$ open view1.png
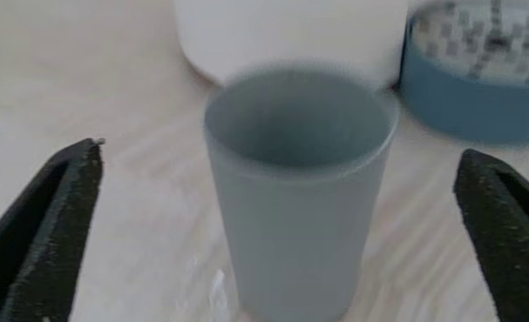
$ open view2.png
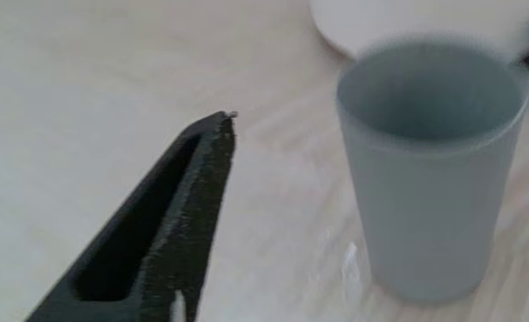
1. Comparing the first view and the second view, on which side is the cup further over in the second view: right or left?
right
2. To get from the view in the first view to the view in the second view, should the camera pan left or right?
left
